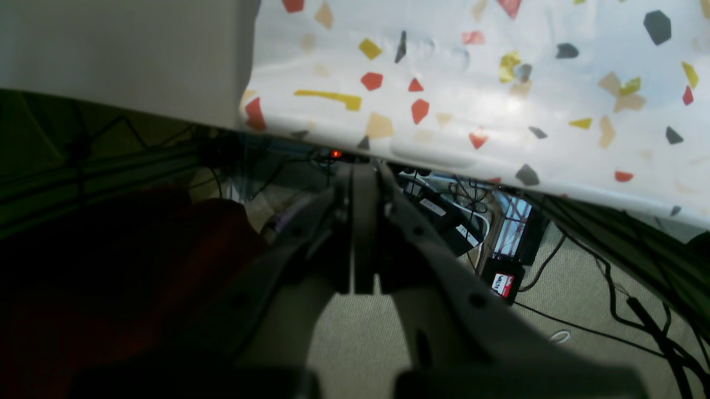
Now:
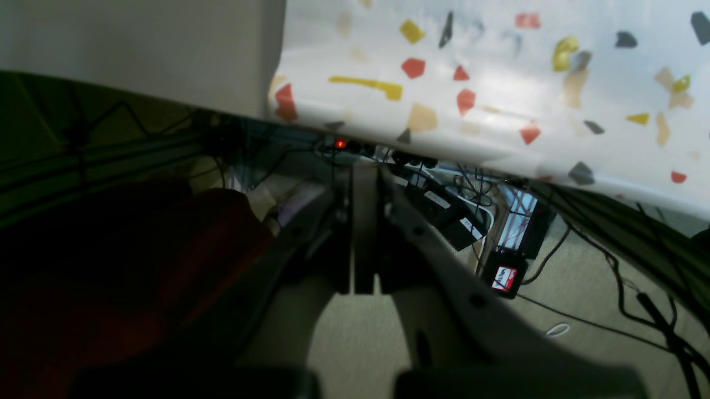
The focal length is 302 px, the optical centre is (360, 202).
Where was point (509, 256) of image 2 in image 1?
[506, 262]
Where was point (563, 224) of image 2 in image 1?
[558, 230]
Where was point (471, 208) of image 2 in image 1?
[467, 214]
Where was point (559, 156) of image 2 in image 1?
[506, 159]
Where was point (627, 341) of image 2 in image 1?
[628, 348]
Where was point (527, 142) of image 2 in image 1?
[476, 146]
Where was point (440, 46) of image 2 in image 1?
[396, 62]
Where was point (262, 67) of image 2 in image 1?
[237, 83]
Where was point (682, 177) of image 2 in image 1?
[628, 176]
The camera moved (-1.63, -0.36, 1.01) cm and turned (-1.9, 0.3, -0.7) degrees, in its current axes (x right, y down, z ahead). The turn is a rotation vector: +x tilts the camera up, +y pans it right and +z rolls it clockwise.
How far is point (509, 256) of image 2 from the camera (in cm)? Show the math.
Match in image 1: (506, 262)
Lens distortion: small
Corrected for the turn = (506, 262) rotated by (1.9, -0.3, 0.7) degrees = (502, 253)
Shift in x = 502 - 509 = -7 px, too small to triangulate
Estimated depth: about 87.0 cm
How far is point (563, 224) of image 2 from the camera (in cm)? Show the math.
Match in image 1: (558, 230)
Lens distortion: small
Corrected for the turn = (558, 230) rotated by (1.9, -0.3, 0.7) degrees = (555, 222)
Shift in x = 555 - 563 = -8 px, too small to triangulate
Estimated depth: about 91.6 cm
